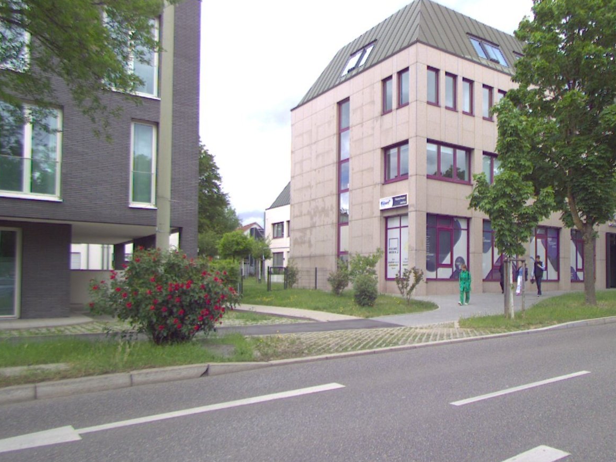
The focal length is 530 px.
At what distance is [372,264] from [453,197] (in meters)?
6.19

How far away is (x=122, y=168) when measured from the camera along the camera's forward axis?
1717 centimetres

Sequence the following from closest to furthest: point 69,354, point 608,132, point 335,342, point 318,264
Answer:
1. point 69,354
2. point 335,342
3. point 608,132
4. point 318,264

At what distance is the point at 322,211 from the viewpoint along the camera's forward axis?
30264 mm

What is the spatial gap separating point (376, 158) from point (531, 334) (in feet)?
52.5

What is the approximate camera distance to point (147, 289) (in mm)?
8080

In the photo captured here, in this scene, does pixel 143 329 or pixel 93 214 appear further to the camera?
pixel 93 214

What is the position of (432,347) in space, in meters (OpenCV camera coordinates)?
(2.25, 2.02, 9.24)

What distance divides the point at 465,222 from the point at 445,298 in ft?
18.2

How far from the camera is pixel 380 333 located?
11.7 metres

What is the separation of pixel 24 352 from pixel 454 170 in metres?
20.8

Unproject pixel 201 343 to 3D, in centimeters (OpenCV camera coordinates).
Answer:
(-169, 175, 865)

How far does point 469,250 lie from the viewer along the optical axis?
82.2 ft

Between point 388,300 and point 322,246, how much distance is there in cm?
1037

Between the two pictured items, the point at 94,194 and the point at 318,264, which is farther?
the point at 318,264

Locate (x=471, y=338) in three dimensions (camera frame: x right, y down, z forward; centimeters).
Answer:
(332, 208, 1029)

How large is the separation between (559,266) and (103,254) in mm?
31714

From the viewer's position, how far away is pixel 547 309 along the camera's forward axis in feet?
50.9

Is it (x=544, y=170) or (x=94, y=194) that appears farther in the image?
(x=544, y=170)

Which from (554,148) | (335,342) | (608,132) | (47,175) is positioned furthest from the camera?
(554,148)

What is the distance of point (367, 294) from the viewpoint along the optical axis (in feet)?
61.8

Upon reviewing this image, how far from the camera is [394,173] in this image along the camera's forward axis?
28.8 m

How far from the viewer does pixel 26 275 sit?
17.0m
